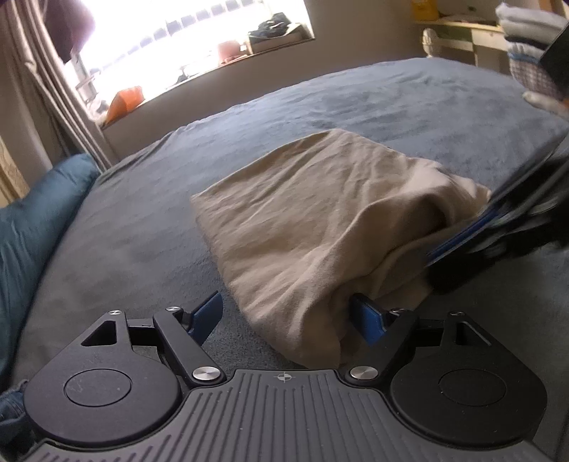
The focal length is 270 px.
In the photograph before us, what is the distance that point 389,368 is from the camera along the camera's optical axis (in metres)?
0.063

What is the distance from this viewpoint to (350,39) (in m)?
1.225

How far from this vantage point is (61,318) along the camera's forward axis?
279 millimetres

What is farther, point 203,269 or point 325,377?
point 203,269

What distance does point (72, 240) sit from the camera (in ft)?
1.521

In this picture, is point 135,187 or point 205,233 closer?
point 205,233

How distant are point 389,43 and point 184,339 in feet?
5.907

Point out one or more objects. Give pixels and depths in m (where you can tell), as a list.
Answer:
- beige garment (320, 213): 0.228 m
- window (199, 32)
- bed (355, 106): 0.499 m

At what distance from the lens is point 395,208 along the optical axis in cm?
14.2

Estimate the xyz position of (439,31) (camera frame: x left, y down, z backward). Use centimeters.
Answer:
(-89.6, -119.6, -102.5)

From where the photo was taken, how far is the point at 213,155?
50.7 cm

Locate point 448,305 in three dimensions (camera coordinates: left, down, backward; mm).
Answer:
(-120, 51, -169)

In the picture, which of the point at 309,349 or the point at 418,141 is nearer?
the point at 309,349

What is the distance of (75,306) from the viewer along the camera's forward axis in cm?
29.1

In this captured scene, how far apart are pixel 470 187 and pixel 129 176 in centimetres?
72.7

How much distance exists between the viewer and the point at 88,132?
1.094 m

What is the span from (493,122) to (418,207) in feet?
1.249

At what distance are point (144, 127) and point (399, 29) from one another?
164.0cm
